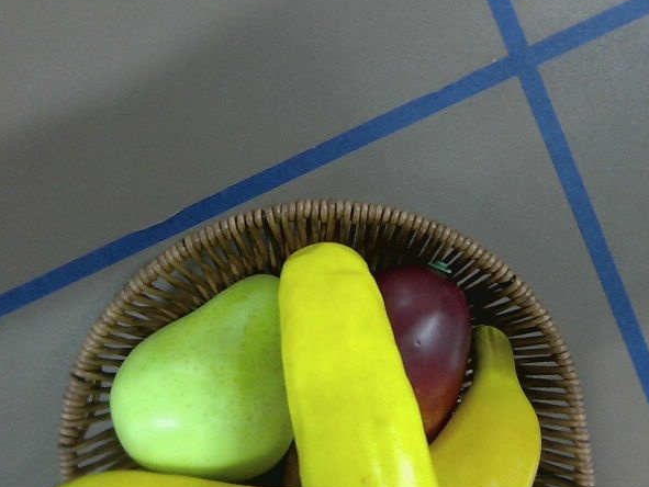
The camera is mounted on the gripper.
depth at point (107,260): 0.256 metres.
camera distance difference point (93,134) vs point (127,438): 0.056 metres.
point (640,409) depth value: 0.268 metres.
